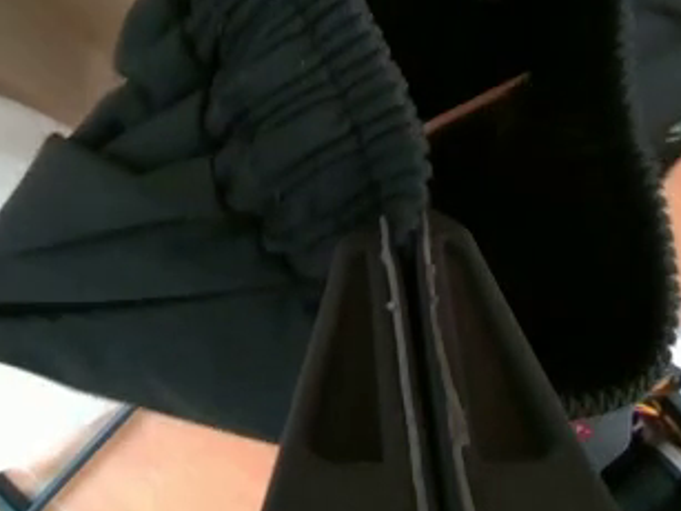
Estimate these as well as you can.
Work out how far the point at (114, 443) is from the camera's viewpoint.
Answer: 123.8 cm
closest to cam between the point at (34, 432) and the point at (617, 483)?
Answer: the point at (34, 432)
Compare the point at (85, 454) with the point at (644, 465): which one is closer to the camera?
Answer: the point at (644, 465)
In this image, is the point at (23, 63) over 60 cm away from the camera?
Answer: yes
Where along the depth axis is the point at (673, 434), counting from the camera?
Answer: 100.8 cm
